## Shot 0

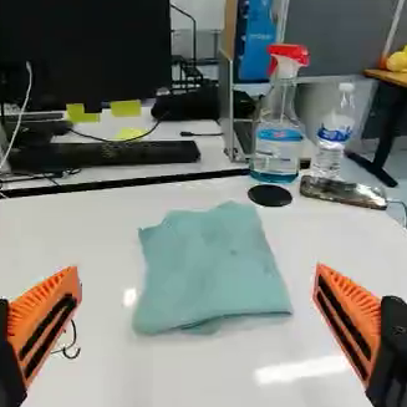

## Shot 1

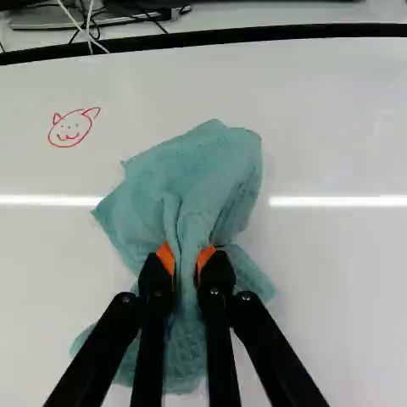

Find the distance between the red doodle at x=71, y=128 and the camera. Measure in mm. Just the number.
280
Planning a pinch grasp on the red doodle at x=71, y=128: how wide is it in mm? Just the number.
64
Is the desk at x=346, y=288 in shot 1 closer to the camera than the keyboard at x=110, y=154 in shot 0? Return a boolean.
True
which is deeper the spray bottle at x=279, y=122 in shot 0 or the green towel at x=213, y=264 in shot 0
spray bottle
